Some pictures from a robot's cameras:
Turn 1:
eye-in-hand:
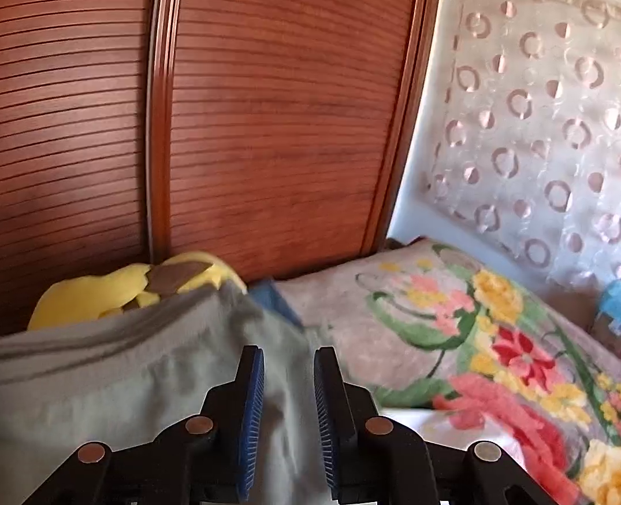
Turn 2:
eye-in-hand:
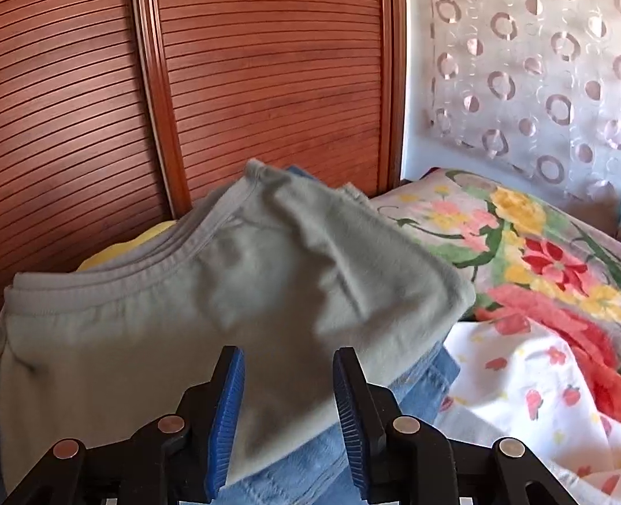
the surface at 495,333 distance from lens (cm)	56
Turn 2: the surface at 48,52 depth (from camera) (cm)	47
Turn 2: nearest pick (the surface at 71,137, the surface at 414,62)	surface at 71,137
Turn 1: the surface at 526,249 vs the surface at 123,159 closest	surface at 123,159
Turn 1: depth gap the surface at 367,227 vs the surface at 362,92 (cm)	34
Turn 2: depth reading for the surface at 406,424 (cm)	7
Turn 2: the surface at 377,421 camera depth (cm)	8
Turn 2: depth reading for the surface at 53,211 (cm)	61
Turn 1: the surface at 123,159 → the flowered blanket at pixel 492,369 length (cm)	93
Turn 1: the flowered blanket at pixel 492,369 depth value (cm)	72
